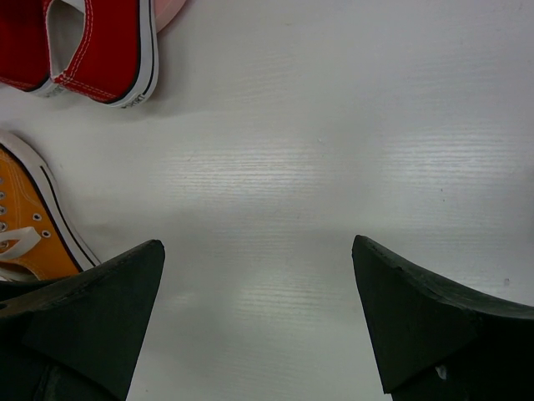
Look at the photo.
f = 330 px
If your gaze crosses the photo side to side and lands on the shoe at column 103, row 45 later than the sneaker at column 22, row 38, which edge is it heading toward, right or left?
right
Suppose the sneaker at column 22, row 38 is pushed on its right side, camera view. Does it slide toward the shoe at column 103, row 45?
no
